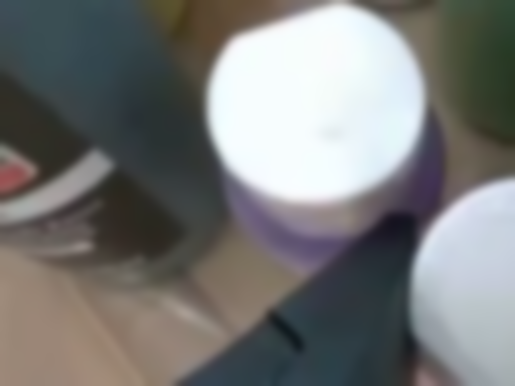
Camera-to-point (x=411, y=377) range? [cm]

9.6 cm.

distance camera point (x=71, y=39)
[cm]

10.9 cm.

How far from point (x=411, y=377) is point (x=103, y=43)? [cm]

6.1 cm.

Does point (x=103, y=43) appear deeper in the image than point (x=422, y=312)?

Yes.

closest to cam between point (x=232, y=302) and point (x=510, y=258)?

Point (x=510, y=258).

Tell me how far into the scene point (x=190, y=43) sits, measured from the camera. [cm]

21.9 cm.

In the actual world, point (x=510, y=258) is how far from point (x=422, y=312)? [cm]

1.1 cm.

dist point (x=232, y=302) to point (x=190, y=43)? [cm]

6.8 cm.

